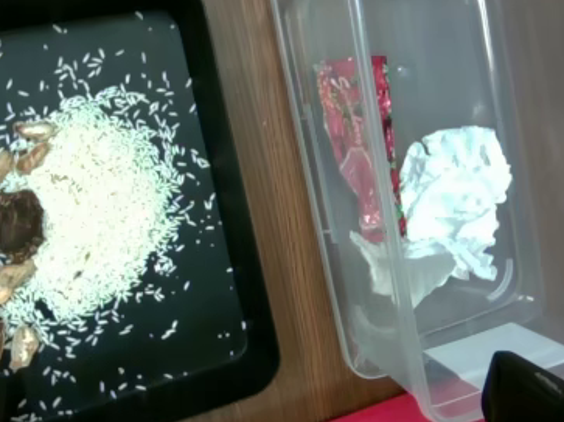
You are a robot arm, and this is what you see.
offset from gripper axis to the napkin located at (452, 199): right by 150 mm and down by 86 mm
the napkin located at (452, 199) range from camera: 360 mm
